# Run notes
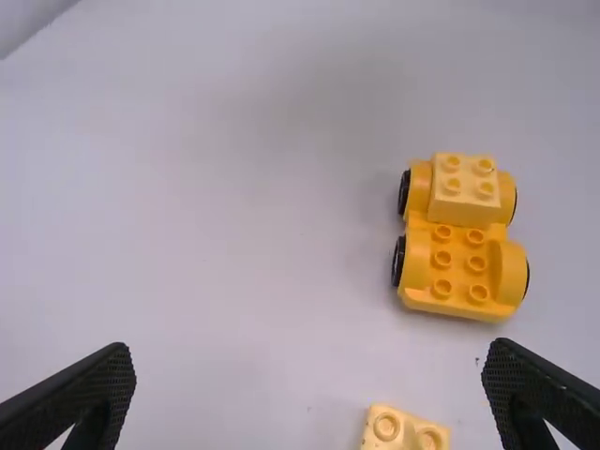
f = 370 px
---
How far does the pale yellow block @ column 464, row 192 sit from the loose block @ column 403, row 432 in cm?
11.4
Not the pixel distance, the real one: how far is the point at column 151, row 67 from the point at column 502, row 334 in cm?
35.2
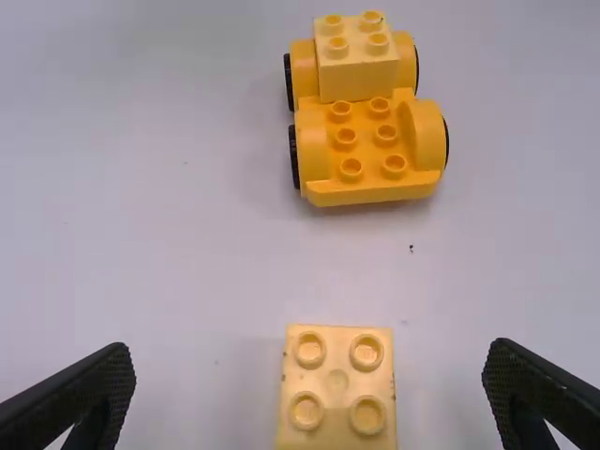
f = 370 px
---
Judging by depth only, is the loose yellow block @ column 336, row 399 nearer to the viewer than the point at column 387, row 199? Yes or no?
yes
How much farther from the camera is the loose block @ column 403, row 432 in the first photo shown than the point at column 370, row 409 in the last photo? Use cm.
4.3
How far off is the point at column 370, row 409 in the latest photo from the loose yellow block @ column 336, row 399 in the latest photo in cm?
0.9
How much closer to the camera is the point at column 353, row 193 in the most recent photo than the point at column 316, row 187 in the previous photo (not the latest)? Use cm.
10.5
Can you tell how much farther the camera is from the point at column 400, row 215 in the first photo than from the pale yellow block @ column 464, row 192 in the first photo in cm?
3.7
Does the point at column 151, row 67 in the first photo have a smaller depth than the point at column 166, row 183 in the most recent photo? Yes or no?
no
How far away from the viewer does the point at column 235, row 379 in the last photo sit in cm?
12.1
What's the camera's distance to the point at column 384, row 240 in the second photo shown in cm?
14.6
